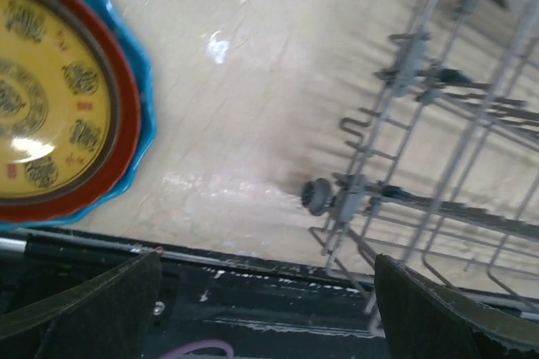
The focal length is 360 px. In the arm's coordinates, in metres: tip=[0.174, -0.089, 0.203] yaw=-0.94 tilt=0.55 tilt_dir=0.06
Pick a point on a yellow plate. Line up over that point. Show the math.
Yellow plate: at (22, 118)
Going straight down, the gripper lands at: (205, 151)
Offset right in the picture ≈ -0.127 m
Offset up in the picture ≈ 0.037 m
Picture right, in the arm's axes = (cos(yaw), sin(yaw)) = (cos(-0.94), sin(-0.94)) = (0.590, -0.808)
Picture up, in the arm's axes = (-sin(yaw), cos(yaw)) = (0.808, 0.590)
Move = offset right × picture right + offset up × picture up = -0.127 × (0.590, -0.808) + 0.037 × (0.808, 0.590) = (-0.045, 0.124) m
Goal = tip + move = (0.174, -0.089) + (-0.045, 0.124) = (0.129, 0.035) m
Distance to move = √((-0.045)² + 0.124²) = 0.132 m
Lined up before the move (within 0.02 m)? 0.132 ≥ 0.02, so no
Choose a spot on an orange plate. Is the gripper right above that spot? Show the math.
Orange plate: at (54, 204)
Going straight down, the gripper lands at: (205, 151)
Offset right in the picture ≈ -0.118 m
Offset up in the picture ≈ -0.026 m
Picture right, in the arm's axes = (cos(yaw), sin(yaw)) = (cos(-0.94), sin(-0.94)) = (0.590, -0.808)
Picture up, in the arm's axes = (-sin(yaw), cos(yaw)) = (0.808, 0.590)
Move = offset right × picture right + offset up × picture up = -0.118 × (0.590, -0.808) + (-0.026) × (0.808, 0.590) = (-0.091, 0.080) m
Goal = tip + move = (0.174, -0.089) + (-0.091, 0.080) = (0.083, -0.009) m
Distance to move = √((-0.091)² + 0.080²) = 0.121 m
Lined up (within 0.02 m)? 0.121 ≥ 0.02, so no
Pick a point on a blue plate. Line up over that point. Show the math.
Blue plate: at (137, 58)
Going straight down, the gripper lands at: (205, 151)
Offset right in the picture ≈ -0.046 m
Offset up in the picture ≈ 0.077 m
Picture right, in the arm's axes = (cos(yaw), sin(yaw)) = (cos(-0.94), sin(-0.94)) = (0.590, -0.808)
Picture up, in the arm's axes = (-sin(yaw), cos(yaw)) = (0.808, 0.590)
Move = offset right × picture right + offset up × picture up = -0.046 × (0.590, -0.808) + 0.077 × (0.808, 0.590) = (0.035, 0.083) m
Goal = tip + move = (0.174, -0.089) + (0.035, 0.083) = (0.209, -0.006) m
Distance to move = √(0.035² + 0.083²) = 0.090 m
Lined up before the move (within 0.02 m)? 0.090 ≥ 0.02, so no
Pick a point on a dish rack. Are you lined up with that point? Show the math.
Dish rack: at (513, 226)
Going straight down, the gripper lands at: (205, 151)
Offset right in the picture ≈ 0.386 m
Offset up in the picture ≈ -0.124 m
Picture right, in the arm's axes = (cos(yaw), sin(yaw)) = (cos(-0.94), sin(-0.94)) = (0.590, -0.808)
Picture up, in the arm's axes = (-sin(yaw), cos(yaw)) = (0.808, 0.590)
Move = offset right × picture right + offset up × picture up = 0.386 × (0.590, -0.808) + (-0.124) × (0.808, 0.590) = (0.128, -0.385) m
Goal = tip + move = (0.174, -0.089) + (0.128, -0.385) = (0.302, -0.474) m
Distance to move = √(0.128² + (-0.385)²) = 0.406 m
Lined up (within 0.02 m)? 0.406 ≥ 0.02, so no
